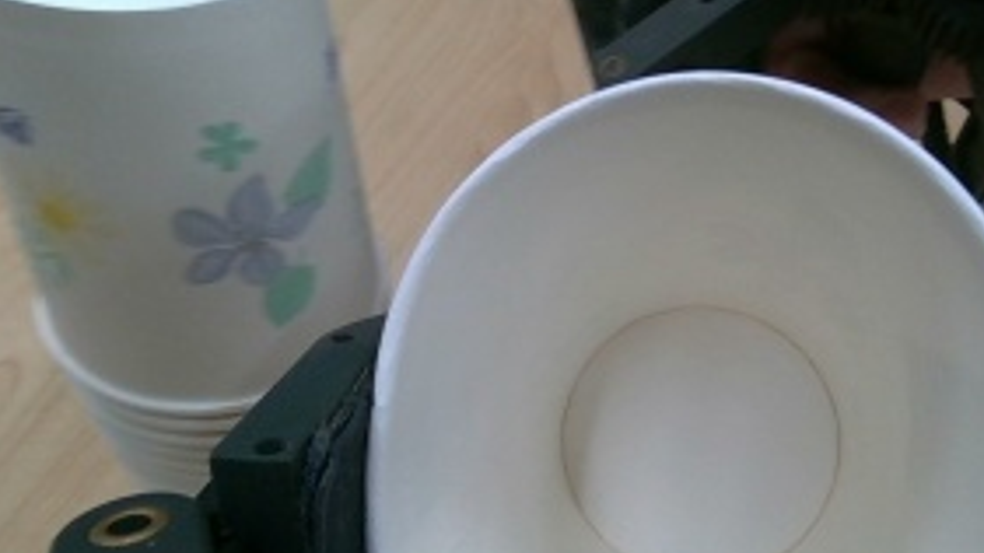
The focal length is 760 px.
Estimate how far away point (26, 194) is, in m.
0.12
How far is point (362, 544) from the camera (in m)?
0.08
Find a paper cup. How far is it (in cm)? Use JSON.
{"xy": [145, 50], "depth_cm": 10.3}
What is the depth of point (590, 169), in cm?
8.6
